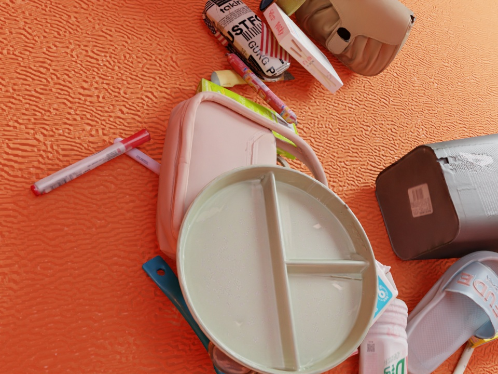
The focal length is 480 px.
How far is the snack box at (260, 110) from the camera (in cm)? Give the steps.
Edge pixels: (198, 83), (296, 158)
Actual size across the line of sight ≈ 17.6 cm
Apparent size = sqrt((296 - 198)^2 + (158 - 83)^2) = 123 px
Distance from the camera = focal length * actual size / apparent size = 480 * 17.6 / 123 = 68.7 cm
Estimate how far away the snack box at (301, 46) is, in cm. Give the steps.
Edge pixels: (261, 4), (338, 90)
Actual size across the line of sight ≈ 18.6 cm
Apparent size = sqrt((338 - 261)^2 + (90 - 4)^2) = 115 px
Distance from the camera = focal length * actual size / apparent size = 480 * 18.6 / 115 = 77.6 cm
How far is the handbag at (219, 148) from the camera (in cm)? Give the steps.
Edge pixels: (156, 233), (317, 156)
Actual size across the line of sight ≈ 22.4 cm
Apparent size = sqrt((317 - 156)^2 + (233 - 156)^2) = 178 px
Distance from the camera = focal length * actual size / apparent size = 480 * 22.4 / 178 = 60.4 cm
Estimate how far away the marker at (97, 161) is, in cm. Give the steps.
Edge pixels: (32, 191), (149, 133)
Actual size across the line of sight ≈ 15.0 cm
Apparent size = sqrt((149 - 32)^2 + (191 - 133)^2) = 131 px
Distance from the camera = focal length * actual size / apparent size = 480 * 15.0 / 131 = 55.0 cm
